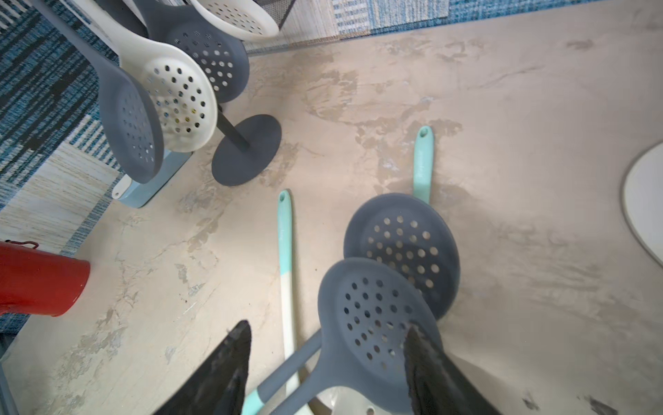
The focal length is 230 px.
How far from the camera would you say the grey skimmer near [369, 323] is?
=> 18.5 cm
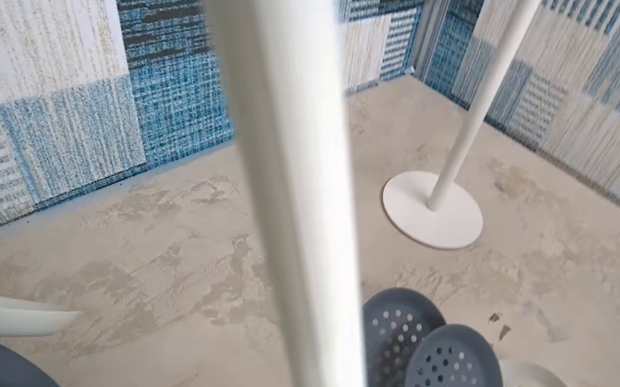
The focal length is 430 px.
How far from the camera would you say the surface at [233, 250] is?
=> 47.8 cm
